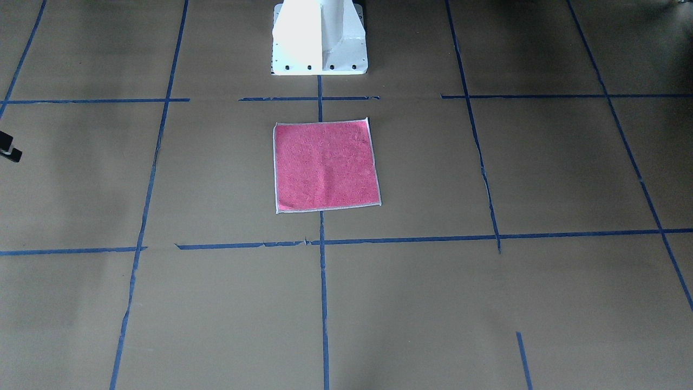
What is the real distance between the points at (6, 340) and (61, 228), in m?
0.232
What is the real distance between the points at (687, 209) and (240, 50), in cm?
122.6
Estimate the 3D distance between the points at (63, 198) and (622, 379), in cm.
125.1
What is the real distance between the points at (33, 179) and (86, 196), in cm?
13.4
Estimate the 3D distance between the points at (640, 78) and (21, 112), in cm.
166.5
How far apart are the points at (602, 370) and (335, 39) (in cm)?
99.2
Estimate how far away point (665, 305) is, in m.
0.811
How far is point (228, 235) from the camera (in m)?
0.834
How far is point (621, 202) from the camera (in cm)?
90.8
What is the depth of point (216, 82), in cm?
100.4
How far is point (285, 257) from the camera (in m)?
0.816
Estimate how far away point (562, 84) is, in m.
1.057
